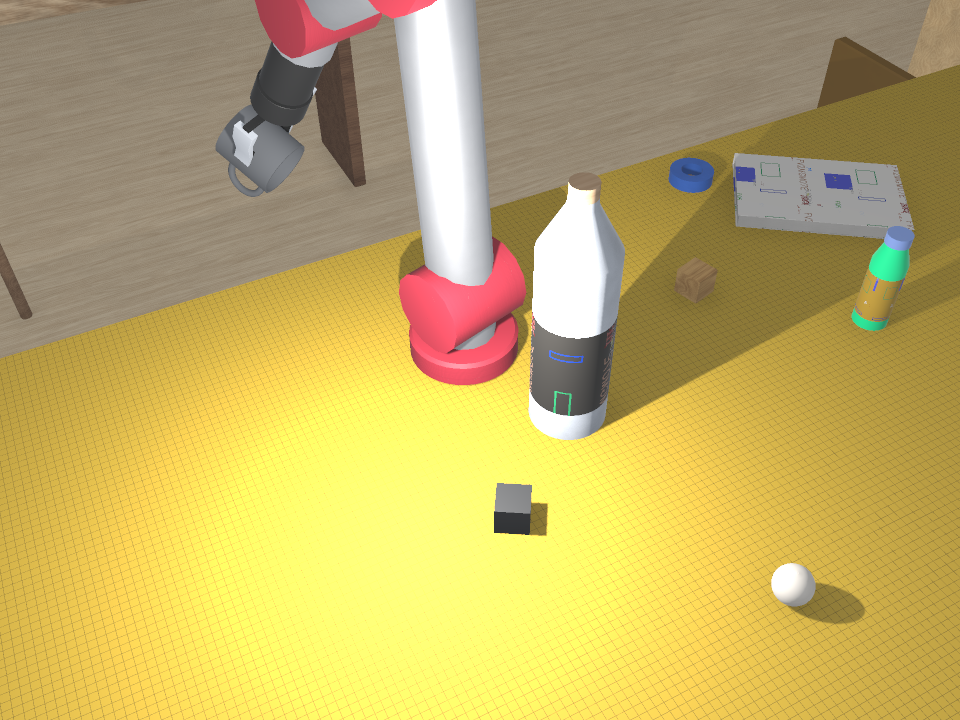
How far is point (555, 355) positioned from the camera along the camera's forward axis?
0.973 meters

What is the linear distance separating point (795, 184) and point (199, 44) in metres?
2.614

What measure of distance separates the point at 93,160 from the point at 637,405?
229.0cm

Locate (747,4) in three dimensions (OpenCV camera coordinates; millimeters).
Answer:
(1000, -1329, 3552)

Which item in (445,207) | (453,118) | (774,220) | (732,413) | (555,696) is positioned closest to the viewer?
(555,696)

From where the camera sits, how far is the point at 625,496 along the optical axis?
100.1cm

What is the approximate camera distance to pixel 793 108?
3009 millimetres

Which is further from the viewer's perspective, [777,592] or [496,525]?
[496,525]

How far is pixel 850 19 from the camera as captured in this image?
3.454 metres

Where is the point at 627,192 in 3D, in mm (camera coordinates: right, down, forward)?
(217, -246, 1398)

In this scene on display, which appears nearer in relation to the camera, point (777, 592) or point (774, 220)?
point (777, 592)

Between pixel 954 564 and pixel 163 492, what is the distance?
2.659 feet

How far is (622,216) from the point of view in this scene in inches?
53.39

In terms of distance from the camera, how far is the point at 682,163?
1417 millimetres

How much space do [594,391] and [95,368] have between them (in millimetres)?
602

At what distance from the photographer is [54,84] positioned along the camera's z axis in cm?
317.3

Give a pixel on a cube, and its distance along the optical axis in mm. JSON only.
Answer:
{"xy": [695, 280], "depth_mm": 1199}

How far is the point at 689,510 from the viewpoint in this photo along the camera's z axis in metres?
0.987
